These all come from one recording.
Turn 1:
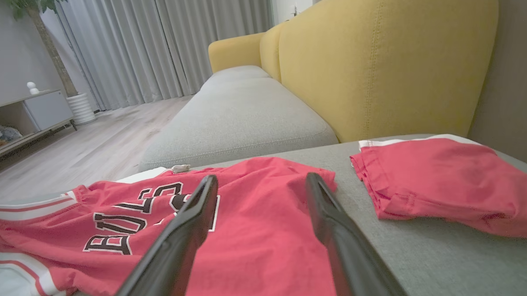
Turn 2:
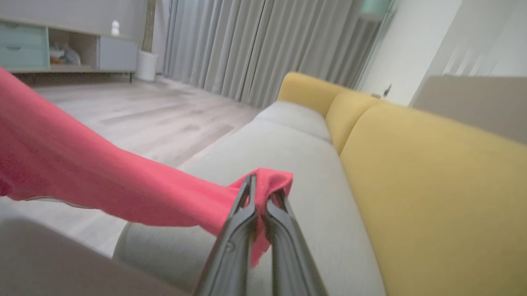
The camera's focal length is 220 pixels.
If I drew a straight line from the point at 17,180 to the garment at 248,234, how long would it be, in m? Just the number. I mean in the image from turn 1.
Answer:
2.14
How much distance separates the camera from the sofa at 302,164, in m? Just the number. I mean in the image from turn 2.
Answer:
0.82
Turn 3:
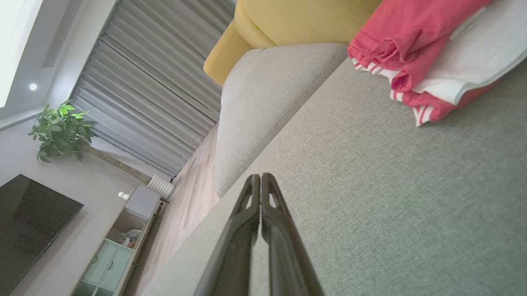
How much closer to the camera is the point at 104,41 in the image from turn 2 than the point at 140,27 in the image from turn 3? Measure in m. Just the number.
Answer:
1.01
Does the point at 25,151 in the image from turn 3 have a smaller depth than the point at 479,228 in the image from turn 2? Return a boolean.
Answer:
false
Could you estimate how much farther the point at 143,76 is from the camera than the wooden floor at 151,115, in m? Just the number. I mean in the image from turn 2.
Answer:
1.02
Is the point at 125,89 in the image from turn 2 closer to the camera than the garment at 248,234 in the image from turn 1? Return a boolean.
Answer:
false
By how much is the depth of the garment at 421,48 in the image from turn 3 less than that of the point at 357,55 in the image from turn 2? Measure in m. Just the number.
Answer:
2.89
